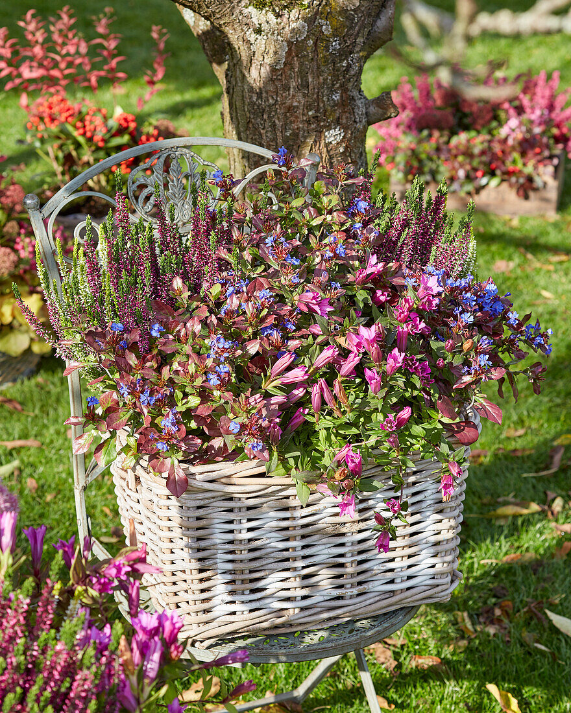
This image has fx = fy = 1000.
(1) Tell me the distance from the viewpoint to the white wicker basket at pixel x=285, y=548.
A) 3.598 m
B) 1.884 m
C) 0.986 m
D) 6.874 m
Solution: C)
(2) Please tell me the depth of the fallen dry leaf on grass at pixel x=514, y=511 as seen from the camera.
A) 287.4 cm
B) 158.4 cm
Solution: B)
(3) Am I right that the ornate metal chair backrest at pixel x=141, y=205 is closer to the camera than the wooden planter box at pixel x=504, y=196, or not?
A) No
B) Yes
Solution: B)
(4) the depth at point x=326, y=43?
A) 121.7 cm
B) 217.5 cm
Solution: A)
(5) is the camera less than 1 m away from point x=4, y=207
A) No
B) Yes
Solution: A)
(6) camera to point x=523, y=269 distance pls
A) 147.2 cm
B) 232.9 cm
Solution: B)
